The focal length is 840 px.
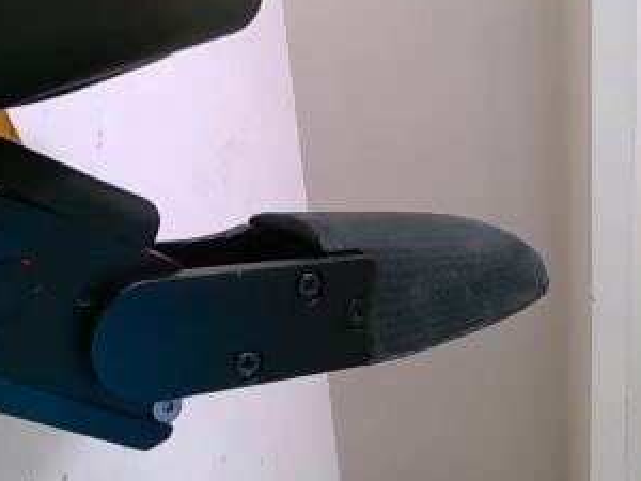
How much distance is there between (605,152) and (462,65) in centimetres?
10.9

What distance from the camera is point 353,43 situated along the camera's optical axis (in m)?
0.594

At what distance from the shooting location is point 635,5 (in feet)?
1.783

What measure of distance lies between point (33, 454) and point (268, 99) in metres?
0.333

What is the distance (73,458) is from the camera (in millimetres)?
297

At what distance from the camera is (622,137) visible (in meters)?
0.563

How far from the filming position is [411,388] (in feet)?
2.181

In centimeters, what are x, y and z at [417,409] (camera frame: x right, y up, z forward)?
(7.2, -12.9, 67.0)

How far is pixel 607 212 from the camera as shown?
57.5 cm

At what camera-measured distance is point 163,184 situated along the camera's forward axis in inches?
14.98

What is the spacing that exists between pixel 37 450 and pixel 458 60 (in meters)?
0.418

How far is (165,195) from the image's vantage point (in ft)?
1.256

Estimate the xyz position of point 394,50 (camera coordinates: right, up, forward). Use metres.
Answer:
(0.050, 0.133, 0.594)

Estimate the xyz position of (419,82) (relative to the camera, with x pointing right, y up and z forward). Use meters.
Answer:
(0.067, 0.111, 0.599)

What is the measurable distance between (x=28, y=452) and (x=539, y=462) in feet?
1.616

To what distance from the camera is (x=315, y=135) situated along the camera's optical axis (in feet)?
2.021
